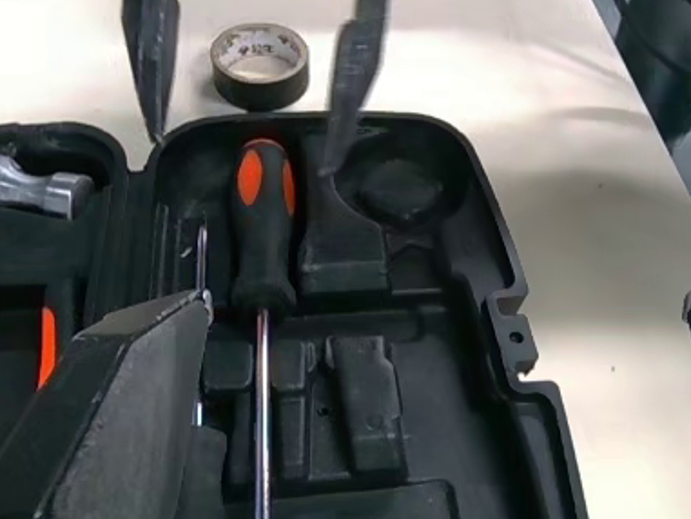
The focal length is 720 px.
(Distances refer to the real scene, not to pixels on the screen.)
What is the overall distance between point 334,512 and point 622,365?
0.410ft

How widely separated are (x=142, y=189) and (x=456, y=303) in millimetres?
128

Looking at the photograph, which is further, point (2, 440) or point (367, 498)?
point (367, 498)

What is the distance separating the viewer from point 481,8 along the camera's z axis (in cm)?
42.6

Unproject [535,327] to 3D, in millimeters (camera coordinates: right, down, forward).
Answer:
(75, 27, 278)

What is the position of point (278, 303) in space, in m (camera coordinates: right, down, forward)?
(-0.023, 0.016, 0.254)

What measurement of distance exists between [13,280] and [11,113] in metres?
0.114

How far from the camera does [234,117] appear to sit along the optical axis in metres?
0.310

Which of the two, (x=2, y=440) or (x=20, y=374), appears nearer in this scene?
(x=2, y=440)

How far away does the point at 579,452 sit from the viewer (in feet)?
0.800

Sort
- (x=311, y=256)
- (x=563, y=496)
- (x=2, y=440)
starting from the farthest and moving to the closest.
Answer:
1. (x=311, y=256)
2. (x=563, y=496)
3. (x=2, y=440)

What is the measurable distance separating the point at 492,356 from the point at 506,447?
31mm

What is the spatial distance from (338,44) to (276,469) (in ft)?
0.502

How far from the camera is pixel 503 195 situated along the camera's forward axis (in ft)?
1.069

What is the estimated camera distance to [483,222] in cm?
28.5

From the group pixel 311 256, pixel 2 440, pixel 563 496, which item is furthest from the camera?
pixel 311 256

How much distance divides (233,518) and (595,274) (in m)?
0.177

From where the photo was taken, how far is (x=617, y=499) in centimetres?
23.3

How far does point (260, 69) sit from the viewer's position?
36.8 cm

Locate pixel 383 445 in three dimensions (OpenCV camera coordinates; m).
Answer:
(0.012, 0.059, 0.224)

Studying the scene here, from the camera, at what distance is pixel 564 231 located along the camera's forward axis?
312 mm

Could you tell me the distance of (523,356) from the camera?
0.239 meters

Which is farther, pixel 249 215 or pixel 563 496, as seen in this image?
pixel 249 215
